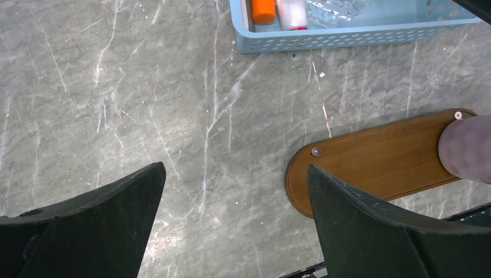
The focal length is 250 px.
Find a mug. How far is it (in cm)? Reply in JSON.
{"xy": [466, 147], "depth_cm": 30.1}
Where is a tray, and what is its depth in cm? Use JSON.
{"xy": [376, 163], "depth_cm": 33.1}
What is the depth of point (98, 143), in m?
0.302
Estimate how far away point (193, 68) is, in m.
0.317
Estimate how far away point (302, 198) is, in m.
0.314
